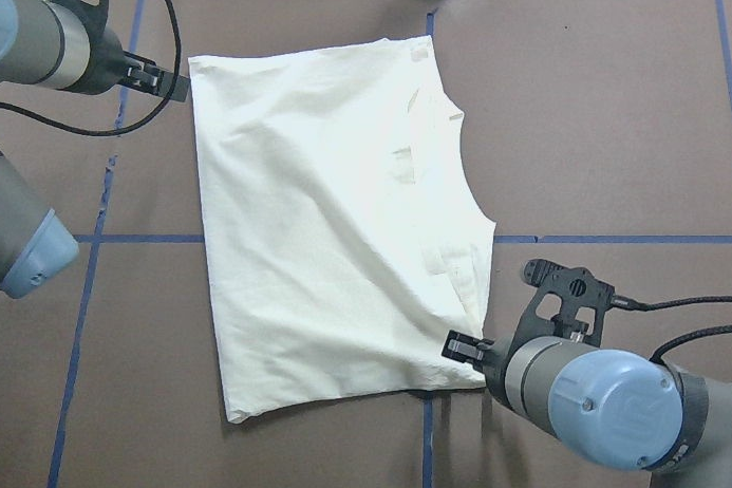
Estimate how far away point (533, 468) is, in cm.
79.8
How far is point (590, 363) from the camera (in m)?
0.493
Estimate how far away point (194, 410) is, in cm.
82.1
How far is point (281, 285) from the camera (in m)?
0.853
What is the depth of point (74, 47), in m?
0.648
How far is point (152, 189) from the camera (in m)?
0.922
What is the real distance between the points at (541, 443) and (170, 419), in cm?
41.0
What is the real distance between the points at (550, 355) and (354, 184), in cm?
44.9
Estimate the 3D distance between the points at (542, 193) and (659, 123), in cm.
19.2
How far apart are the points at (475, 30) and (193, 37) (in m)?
0.383
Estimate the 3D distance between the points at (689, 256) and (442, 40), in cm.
43.9
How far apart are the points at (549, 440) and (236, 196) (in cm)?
47.3
